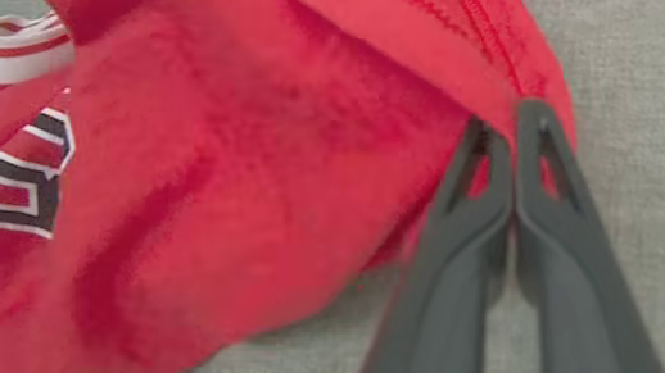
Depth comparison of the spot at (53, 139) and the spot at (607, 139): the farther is the spot at (53, 139).
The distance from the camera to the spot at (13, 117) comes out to 24 centimeters.
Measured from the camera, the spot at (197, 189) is 19 centimeters away.
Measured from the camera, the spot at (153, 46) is 18 centimeters away.
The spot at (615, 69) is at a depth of 17 centimeters.
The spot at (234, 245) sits 18 centimeters from the camera.
